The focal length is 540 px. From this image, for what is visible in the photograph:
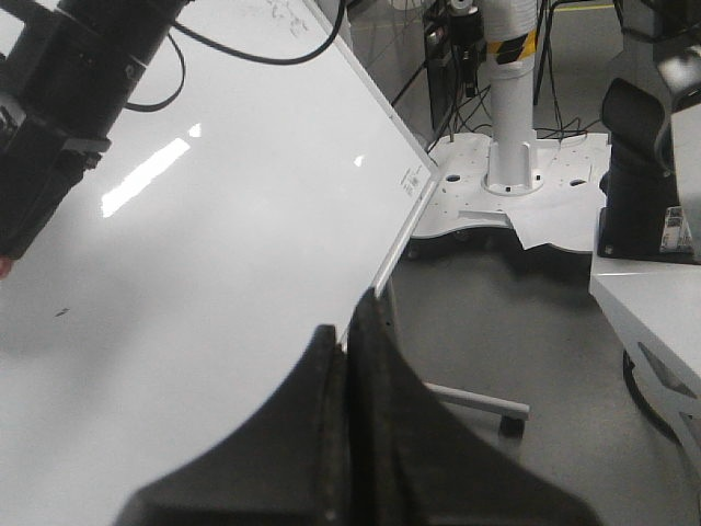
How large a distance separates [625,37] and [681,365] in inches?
10.52

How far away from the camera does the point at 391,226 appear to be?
71.9 centimetres

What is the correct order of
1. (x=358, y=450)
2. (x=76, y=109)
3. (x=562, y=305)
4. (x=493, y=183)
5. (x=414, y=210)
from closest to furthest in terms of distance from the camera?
1. (x=358, y=450)
2. (x=76, y=109)
3. (x=414, y=210)
4. (x=562, y=305)
5. (x=493, y=183)

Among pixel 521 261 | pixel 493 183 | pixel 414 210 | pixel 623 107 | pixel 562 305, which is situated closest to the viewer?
pixel 623 107

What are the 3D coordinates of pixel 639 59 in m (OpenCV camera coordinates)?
(0.234, -0.145, 0.440)

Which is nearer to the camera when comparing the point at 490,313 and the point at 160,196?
the point at 160,196

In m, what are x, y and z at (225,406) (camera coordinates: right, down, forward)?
(-0.106, 0.140, 0.453)

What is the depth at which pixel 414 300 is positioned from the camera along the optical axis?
170.7cm

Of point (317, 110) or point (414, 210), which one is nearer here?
point (317, 110)

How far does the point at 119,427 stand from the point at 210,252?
16.5 centimetres

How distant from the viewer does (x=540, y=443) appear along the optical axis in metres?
1.23

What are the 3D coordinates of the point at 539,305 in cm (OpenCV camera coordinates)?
(55.2, 19.5, 158.5)

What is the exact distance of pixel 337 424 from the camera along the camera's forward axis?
8.6 centimetres

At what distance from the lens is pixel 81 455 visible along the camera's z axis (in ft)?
1.24

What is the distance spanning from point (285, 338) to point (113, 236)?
18.1 cm

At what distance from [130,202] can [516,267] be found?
1.47 m

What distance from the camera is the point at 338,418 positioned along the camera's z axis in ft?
0.29

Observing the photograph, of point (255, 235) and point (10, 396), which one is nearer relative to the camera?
point (10, 396)

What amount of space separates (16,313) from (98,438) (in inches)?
4.16

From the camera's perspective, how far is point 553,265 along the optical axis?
1.72m

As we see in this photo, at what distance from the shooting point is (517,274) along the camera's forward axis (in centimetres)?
171.4

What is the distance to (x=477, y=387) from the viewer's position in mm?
1380

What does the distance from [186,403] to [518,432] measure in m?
1.03
